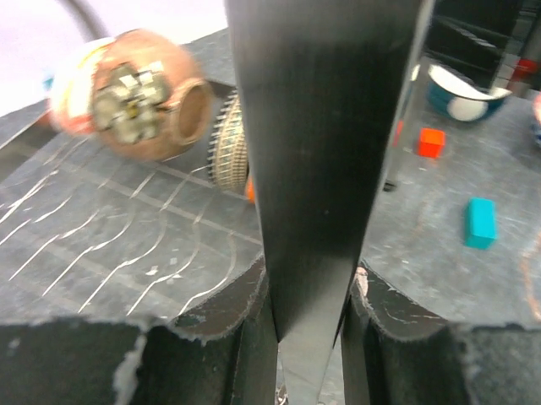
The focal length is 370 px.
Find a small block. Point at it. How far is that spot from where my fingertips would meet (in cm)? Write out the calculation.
Where the fingertips would meet: pixel (310, 249), depth: about 14.9 cm
Small block: pixel (479, 218), depth: about 38.3 cm
Forward = object depth - fingertip depth = 38.3 - 14.9 = 23.4 cm
Right of the fingertips: about 17.5 cm
Down from the fingertips: about -0.2 cm
Distance = sqrt(forward^2 + right^2 + down^2) = sqrt(23.4^2 + 17.5^2 + (-0.2)^2) = 29.2 cm
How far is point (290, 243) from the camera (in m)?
0.078
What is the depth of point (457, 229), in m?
0.405
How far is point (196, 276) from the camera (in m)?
0.369
